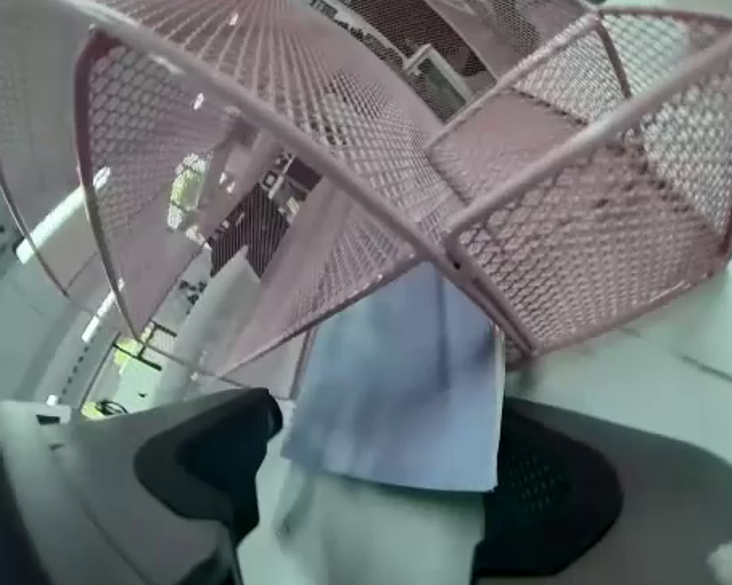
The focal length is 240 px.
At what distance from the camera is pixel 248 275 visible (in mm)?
567

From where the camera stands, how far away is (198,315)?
369 mm

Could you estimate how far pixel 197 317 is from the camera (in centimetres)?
36.5

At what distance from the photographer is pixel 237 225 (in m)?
1.128

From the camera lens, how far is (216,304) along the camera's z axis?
0.420 meters

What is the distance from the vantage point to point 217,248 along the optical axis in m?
1.110
